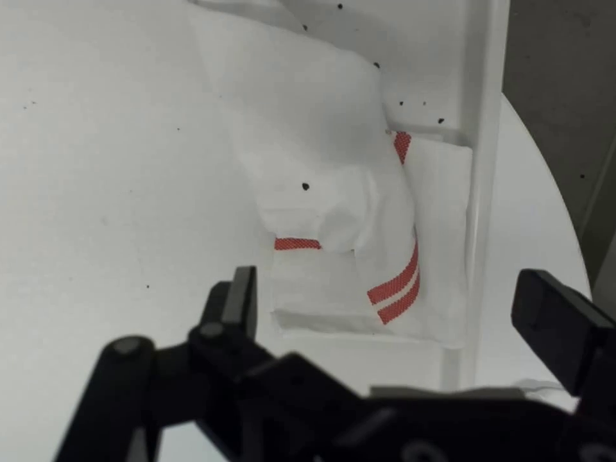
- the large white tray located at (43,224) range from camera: 12.4 in
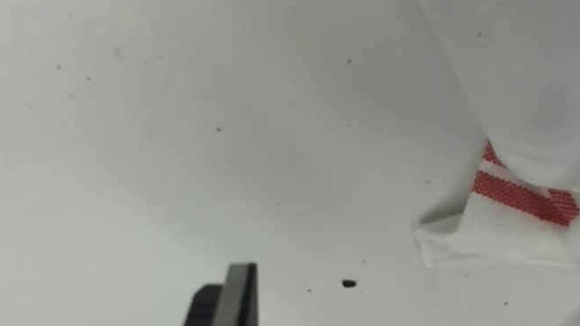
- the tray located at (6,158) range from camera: 11.7 in
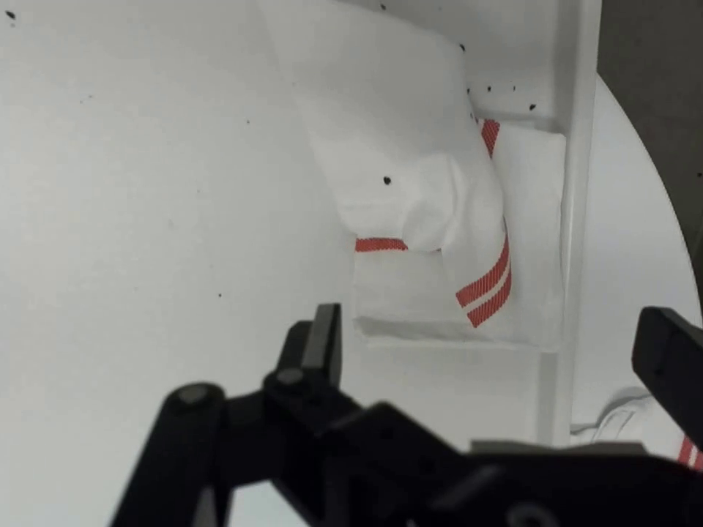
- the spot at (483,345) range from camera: 14.9 in
